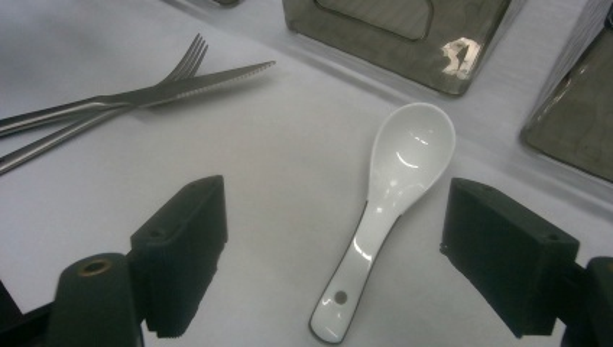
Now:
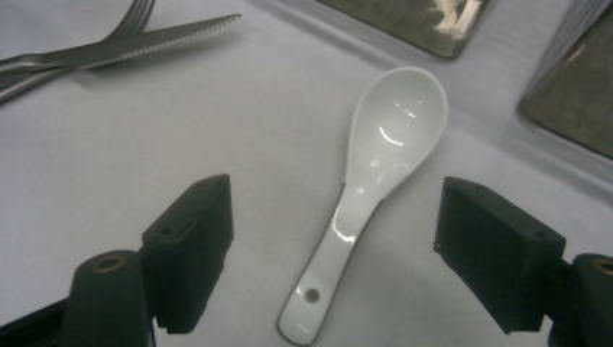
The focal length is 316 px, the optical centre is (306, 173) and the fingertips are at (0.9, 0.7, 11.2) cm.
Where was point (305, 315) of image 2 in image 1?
[334, 315]
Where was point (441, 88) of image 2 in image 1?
[449, 121]
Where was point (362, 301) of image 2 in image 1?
[384, 304]
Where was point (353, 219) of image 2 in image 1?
[375, 231]
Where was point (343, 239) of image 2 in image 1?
[366, 249]
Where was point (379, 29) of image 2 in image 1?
[393, 72]
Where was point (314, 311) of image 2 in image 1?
[342, 311]
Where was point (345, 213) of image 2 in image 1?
[368, 226]
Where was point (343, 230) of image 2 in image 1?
[366, 242]
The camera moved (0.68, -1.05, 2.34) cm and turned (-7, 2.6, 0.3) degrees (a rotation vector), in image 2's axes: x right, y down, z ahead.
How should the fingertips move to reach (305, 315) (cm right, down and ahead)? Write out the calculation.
Match in image 1: (334, 315)
Lens distortion: small
With the camera's turn undone = (334, 315) rotated by (7, -2.6, -0.3) degrees = (319, 270)
Disparity in y = 270 - 315 = -45 px
Pixels from centre = 270 - 173 = 97 px
Depth = (focal length × move down - pixels from centre × move ahead) / disparity = (316 × (-1.05) - 97 × 2.34) / (-45) = (-331.8 - 226.98) / (-45) = -558.78 / (-45) = 12.4 cm
Right of the camera = (x - centre x) × depth / focal length = (305 - 306) × 12.4 / 316 = 0.0 cm
Down from the camera = (y - centre y) × depth / focal length = (315 - 173) × 12.4 / 316 = 5.6 cm
Offset = (right, down, depth) - fingertips = (0.0, 5.6, 12.4) - (0.9, 0.7, 11.2) = (-0.9, 4.9, 1.2) cm
Would the fingertips close on that exact spot? no
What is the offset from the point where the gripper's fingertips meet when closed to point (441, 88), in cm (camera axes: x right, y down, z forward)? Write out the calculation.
Match in image 1: (449, 121)
Lens distortion: small
With the camera's turn undone = (449, 121) rotated by (7, -2.6, -0.3) degrees = (435, 81)
Disparity in y = 81 - 88 = -7 px, too small to triangulate
Depth ≈ 14.9 cm
Right of the camera = (x - centre x) × depth / focal length = (441 - 306) × 14.9 / 316 = 6.4 cm
Down from the camera = (y - centre y) × depth / focal length = (88 - 173) × 14.9 / 316 = -4.0 cm
Offset = (right, down, depth) - fingertips = (6.4, -4.0, 14.9) - (0.9, 0.7, 11.2) = (5.5, -4.7, 3.7) cm
Would the fingertips close on that exact spot? no
